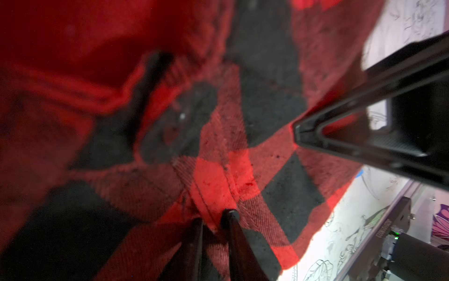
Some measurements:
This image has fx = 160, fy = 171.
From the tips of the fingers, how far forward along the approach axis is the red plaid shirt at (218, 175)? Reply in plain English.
Along the gripper's pointing direction, the red plaid shirt at (218, 175) lies ahead of the fingertips by 15 mm.

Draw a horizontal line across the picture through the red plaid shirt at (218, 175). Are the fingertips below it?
Yes.

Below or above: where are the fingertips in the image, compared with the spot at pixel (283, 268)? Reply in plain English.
The fingertips appear above the spot at pixel (283, 268) in the image.

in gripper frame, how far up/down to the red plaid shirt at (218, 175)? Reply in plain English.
The up/down move of the end effector in its own frame that lines it up with the red plaid shirt at (218, 175) is 24 mm up.

